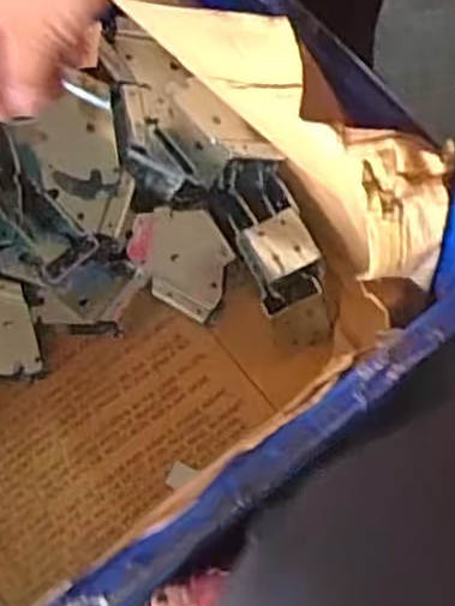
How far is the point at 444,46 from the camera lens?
31.50 inches

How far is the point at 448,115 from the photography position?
78.3 centimetres

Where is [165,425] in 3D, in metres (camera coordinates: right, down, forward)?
(-0.054, 0.106, 0.675)

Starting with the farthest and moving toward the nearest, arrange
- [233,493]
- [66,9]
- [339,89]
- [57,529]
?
[57,529]
[339,89]
[233,493]
[66,9]

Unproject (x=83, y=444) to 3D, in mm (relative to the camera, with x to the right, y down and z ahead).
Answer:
(-123, 121, 669)

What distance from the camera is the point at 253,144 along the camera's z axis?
62.1 cm

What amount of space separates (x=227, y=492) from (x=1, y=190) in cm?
40.1

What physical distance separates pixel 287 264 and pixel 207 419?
15.1 centimetres

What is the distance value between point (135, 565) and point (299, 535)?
0.514ft

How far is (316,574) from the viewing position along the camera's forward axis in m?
0.26

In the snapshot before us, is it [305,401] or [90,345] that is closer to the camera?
[305,401]

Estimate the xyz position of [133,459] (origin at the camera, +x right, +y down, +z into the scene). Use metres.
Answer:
(-0.079, 0.132, 0.663)

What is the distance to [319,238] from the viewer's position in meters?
0.68

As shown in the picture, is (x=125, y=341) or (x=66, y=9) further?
(x=125, y=341)

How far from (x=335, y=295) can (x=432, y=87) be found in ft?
0.84

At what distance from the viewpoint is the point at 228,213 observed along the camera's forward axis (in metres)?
0.68

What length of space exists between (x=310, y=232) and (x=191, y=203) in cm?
10.5

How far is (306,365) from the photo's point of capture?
2.273ft

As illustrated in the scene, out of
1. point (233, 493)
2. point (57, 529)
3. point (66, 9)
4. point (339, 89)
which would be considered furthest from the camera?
point (57, 529)

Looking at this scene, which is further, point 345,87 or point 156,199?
point 156,199

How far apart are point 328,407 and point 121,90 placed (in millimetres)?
349

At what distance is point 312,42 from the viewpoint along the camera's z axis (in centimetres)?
49.1

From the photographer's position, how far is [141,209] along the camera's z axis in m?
0.69
